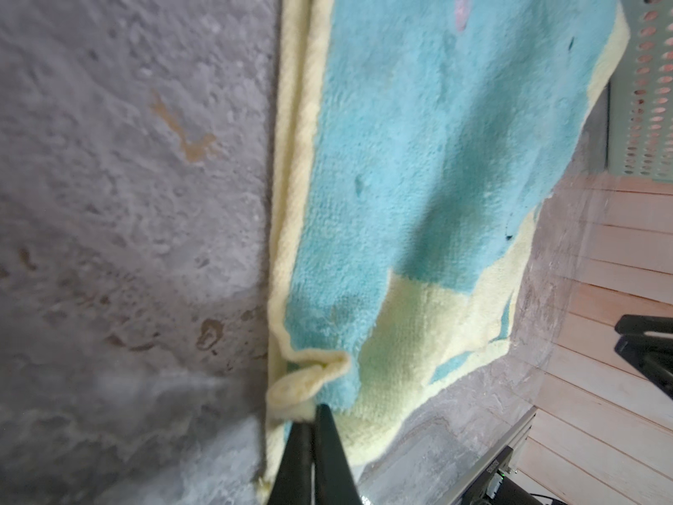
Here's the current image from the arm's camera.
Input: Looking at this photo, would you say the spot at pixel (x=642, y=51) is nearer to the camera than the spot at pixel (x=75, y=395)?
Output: nope
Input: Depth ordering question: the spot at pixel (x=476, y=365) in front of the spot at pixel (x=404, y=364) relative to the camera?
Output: nope
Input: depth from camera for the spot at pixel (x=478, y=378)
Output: 27.3 cm
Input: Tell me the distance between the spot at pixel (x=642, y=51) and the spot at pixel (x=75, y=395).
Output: 43.4 cm
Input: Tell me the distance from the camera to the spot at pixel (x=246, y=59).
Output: 6.6 cm
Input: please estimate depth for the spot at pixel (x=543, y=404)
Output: 67.7 cm
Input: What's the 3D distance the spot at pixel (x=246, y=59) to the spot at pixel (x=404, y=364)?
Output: 10.9 cm
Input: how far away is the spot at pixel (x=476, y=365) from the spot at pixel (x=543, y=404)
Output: 61.9 cm
